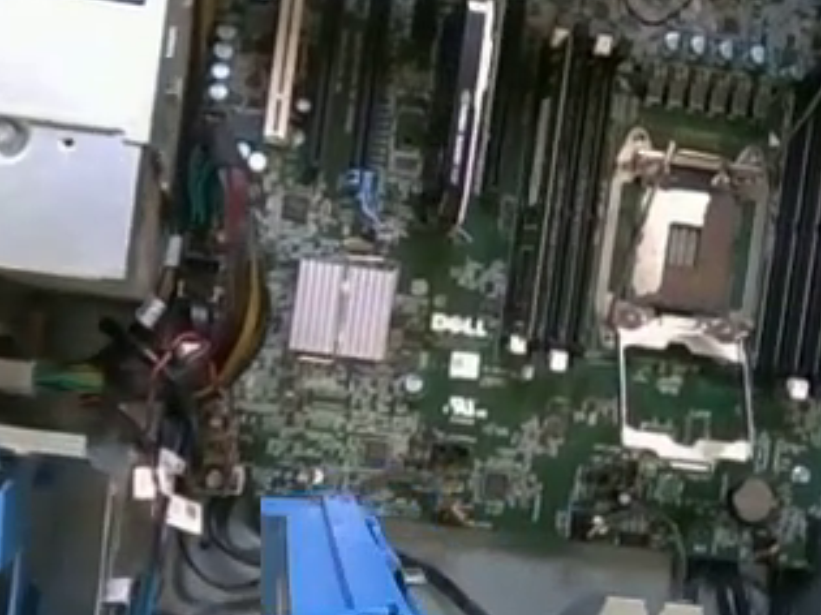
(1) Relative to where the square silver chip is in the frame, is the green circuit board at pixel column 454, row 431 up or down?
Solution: down
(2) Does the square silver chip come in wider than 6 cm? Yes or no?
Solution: no
